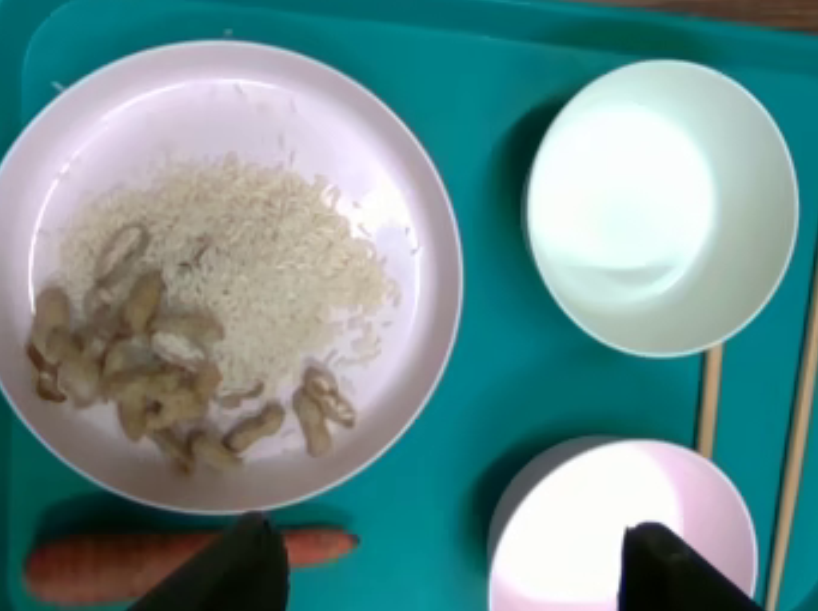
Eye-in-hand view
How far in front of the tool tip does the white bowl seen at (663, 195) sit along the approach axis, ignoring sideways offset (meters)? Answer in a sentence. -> The along-axis distance from the fingertips to the white bowl seen at (663, 195) works out to 0.269 m.
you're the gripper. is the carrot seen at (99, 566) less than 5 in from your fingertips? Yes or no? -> no
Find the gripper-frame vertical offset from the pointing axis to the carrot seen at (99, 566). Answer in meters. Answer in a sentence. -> The up/down offset of the carrot seen at (99, 566) from the tool axis, in the gripper's own frame, is 0.159 m down.
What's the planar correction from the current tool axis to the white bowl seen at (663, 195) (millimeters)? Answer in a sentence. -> The sideways and vertical offset from the gripper's axis to the white bowl seen at (663, 195) is 96 mm to the right and 52 mm down.
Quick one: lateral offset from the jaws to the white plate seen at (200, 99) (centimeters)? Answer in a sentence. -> The left/right gap between the gripper fingers and the white plate seen at (200, 99) measures 10.2 cm to the left.
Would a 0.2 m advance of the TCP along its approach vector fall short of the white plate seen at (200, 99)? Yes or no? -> yes
